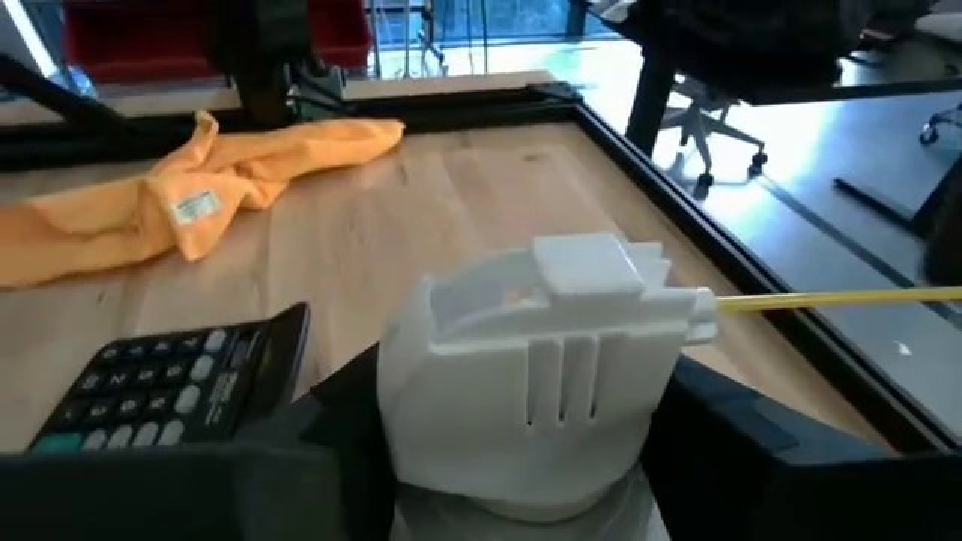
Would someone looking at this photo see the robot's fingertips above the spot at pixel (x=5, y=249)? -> No.
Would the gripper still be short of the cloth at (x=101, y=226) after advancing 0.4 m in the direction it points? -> no
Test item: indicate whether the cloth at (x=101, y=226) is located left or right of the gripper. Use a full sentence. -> Horizontally, the cloth at (x=101, y=226) is offset from the gripper to the left.
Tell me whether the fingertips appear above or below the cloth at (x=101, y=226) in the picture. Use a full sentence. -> In the picture, the fingertips are below the cloth at (x=101, y=226).
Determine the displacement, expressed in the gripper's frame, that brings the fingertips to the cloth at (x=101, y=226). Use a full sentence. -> Move 0.324 m to the left, 0.050 m down and 0.287 m forward.
